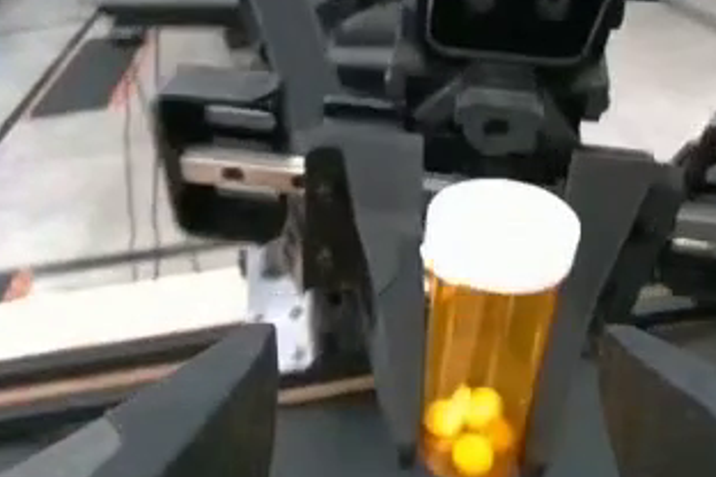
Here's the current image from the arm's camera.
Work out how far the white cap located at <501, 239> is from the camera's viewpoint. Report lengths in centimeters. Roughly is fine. roughly 12 cm
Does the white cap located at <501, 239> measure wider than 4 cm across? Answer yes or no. no
